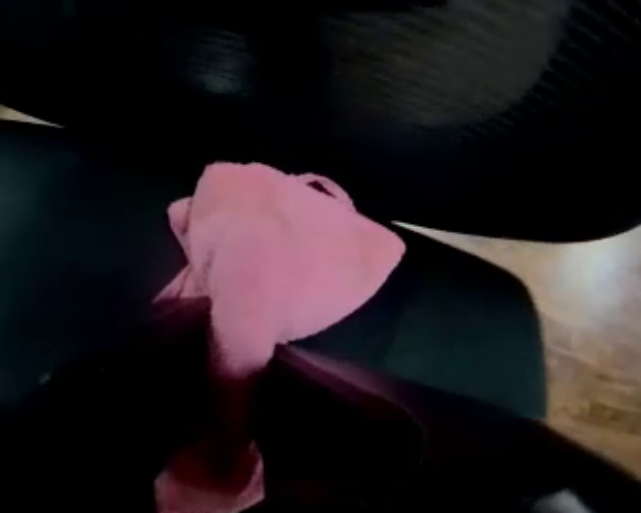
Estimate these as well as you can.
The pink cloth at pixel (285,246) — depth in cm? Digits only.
12.0

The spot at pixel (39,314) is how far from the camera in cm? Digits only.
9.8

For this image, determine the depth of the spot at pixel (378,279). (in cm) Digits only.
13.4

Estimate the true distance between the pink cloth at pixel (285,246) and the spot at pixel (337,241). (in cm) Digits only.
2.3

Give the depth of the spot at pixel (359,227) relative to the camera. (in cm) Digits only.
13.1

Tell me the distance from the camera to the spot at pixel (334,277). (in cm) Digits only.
12.7

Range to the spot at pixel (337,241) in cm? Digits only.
12.8

